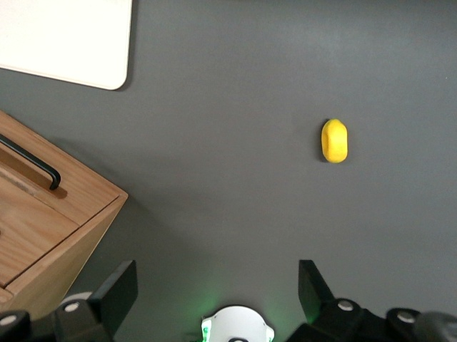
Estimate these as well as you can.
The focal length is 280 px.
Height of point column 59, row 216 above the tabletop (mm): 171
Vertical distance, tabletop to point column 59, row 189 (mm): 115
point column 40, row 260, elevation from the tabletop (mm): 259
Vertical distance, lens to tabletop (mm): 556
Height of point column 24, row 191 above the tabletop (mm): 166
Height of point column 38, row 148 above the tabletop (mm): 44
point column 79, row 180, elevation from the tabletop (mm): 60
